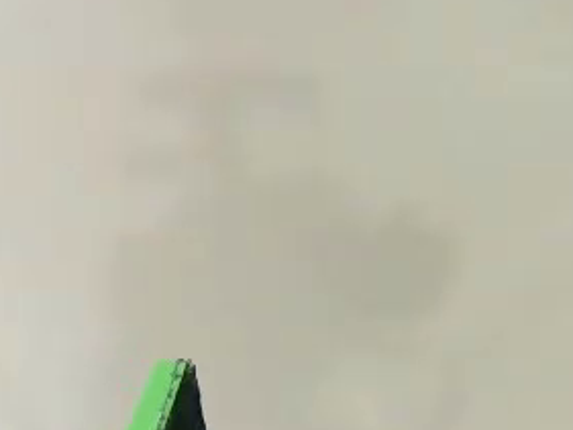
Query: Looking at this photo, what's the depth of the point at column 245, row 400? Measure in millimeters. Reply in plain English.
Result: Roughly 380 mm.
Query: Report the depth value at the point at column 357, row 245. Measure in millimeters. Reply in plain English.
Result: The camera is 353 mm from the point at column 357, row 245.
Query: Quick one: depth of the point at column 569, row 180? Measure in millimeters. Reply in plain English.
Result: Around 332 mm.
Query: What distance is there between the point at column 357, row 245 and the point at column 196, row 245? Measure in millimeters. Reply in plain English.
Result: They're about 79 mm apart.
Query: I'd like the distance from the camera to the point at column 196, row 245. Measure in millimeters. Reply in plain English.
Result: It's roughly 365 mm from the lens.
Query: The point at column 102, row 188 closer than 840 mm to the lens? Return a boolean.
Result: true
Query: How far from the camera would you say the point at column 137, row 35 is? Measure in millimeters. Reply in plain English.
Result: About 346 mm from the camera.
Query: What's the distance from my viewpoint to the point at column 480, row 204? Measure in millimeters. Reply in plain English.
Result: Around 340 mm.
